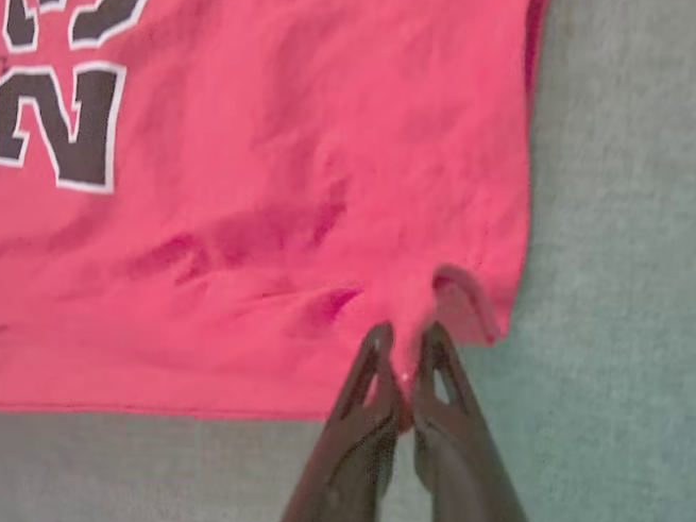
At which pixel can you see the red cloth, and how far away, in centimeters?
[228,137], 17.9 centimeters

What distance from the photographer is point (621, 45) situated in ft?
0.460

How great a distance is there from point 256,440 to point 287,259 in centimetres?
6.7

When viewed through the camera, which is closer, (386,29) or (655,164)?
(655,164)

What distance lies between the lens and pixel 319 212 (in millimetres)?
169

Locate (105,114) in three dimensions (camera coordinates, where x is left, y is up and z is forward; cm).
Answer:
(8.6, 5.2, 19.9)

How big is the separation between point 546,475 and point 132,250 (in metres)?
0.158

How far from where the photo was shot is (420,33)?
0.160 meters

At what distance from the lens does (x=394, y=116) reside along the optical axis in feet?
0.529

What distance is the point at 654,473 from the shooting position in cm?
13.5

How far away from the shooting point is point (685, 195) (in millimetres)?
132

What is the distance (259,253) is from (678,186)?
0.126 m

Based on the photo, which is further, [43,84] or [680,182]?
[43,84]

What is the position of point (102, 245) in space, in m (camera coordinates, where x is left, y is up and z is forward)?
(0.090, 0.005, 0.202)

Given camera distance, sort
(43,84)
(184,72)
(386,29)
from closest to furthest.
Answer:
(386,29)
(184,72)
(43,84)

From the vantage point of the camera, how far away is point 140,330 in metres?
0.190

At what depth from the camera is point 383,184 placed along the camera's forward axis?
0.162 m

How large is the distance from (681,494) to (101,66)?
9.19 inches
